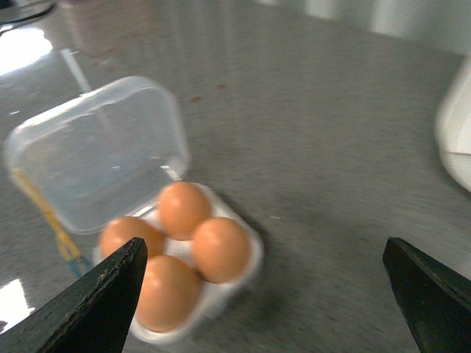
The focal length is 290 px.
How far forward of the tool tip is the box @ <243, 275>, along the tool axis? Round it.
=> 6 cm or so.
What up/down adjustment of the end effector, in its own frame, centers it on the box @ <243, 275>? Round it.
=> Move the gripper 8 cm down.
